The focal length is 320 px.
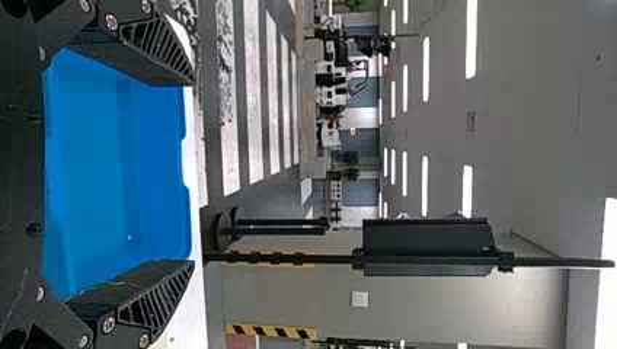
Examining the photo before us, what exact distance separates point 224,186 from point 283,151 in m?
2.414

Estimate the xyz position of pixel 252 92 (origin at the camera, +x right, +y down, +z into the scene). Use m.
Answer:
(-0.643, -0.926, 3.589)

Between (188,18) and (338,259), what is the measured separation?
1870mm

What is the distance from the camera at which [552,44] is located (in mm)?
2546

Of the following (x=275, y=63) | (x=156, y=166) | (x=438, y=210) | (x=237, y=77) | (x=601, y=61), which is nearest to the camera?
(x=156, y=166)

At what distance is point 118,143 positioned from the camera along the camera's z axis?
468mm

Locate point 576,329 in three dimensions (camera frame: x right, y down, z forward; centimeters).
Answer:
(190.7, 111.3, 222.3)

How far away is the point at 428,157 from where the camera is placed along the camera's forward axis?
6113 mm

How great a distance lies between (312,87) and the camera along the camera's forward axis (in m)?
7.644

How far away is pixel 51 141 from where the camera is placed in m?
0.286

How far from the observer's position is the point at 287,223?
2.794 m

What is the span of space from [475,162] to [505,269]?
2.717 m

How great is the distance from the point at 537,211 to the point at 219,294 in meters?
2.808

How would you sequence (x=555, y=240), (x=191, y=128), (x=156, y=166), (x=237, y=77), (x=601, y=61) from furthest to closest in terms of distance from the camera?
1. (x=237, y=77)
2. (x=555, y=240)
3. (x=601, y=61)
4. (x=191, y=128)
5. (x=156, y=166)

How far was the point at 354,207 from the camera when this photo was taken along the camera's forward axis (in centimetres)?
1023.6

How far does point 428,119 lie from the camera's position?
615.4 centimetres

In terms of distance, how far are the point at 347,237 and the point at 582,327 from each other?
5.925 feet

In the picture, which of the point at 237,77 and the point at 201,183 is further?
the point at 237,77

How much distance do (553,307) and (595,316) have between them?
0.973ft

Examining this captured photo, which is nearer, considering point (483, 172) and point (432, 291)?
point (432, 291)

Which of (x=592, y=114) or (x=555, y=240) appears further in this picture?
(x=555, y=240)

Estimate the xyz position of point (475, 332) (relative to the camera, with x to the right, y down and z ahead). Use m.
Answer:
(1.297, 1.243, 2.434)

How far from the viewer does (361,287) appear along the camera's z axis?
2.537 metres
